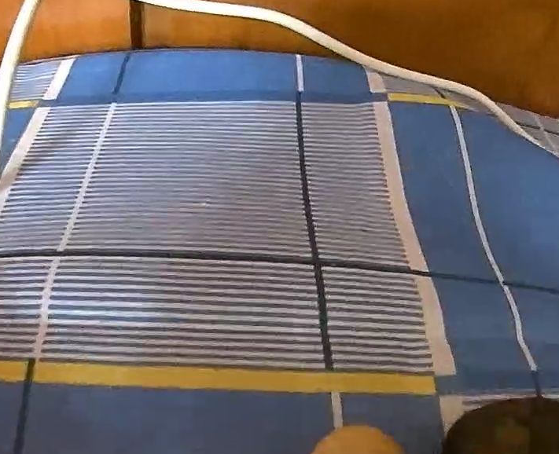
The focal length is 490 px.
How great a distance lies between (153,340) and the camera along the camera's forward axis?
14.5 cm

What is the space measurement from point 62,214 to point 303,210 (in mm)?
96

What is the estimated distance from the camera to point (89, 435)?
12.0 cm

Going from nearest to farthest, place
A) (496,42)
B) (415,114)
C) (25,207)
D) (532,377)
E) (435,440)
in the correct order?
(435,440), (532,377), (25,207), (415,114), (496,42)

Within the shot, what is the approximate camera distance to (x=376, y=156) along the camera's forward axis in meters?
0.23

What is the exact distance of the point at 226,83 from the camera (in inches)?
9.93

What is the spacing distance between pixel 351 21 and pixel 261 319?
0.730ft

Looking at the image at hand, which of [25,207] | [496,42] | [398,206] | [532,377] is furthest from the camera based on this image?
[496,42]

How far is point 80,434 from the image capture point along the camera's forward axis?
0.12 metres

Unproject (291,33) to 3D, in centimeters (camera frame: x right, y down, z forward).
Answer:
(0.5, -11.8, 27.5)

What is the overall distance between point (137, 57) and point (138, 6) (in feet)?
0.15

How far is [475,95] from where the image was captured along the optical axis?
26.6 centimetres

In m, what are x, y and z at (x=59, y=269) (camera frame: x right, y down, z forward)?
(-0.078, 0.011, 0.160)

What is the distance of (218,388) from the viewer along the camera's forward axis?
13.7cm

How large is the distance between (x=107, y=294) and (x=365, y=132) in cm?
14.4

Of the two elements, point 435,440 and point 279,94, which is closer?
point 435,440

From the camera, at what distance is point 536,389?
0.496 feet

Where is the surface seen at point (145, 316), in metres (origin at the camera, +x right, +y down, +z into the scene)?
(-0.043, 0.027, 0.151)

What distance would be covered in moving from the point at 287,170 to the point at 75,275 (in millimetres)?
99

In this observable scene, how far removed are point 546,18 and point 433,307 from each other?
25.0 centimetres

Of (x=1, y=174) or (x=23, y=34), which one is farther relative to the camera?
(x=1, y=174)

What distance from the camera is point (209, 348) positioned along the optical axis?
145mm

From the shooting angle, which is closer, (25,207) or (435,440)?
(435,440)
